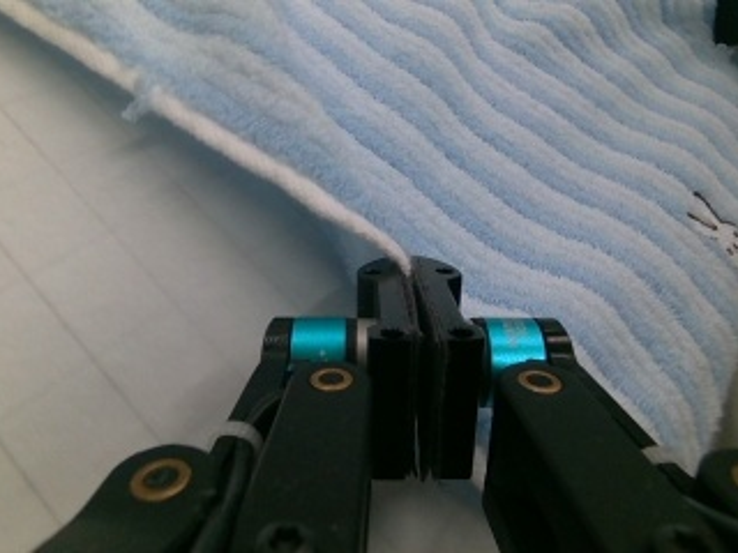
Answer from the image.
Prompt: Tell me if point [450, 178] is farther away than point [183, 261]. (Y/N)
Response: Y

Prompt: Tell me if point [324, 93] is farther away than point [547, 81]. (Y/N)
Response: N

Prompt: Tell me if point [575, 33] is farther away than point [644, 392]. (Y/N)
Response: Y

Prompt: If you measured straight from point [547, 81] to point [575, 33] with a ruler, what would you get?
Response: Approximately 3.6cm

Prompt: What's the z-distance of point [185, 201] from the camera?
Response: Approximately 12.3cm

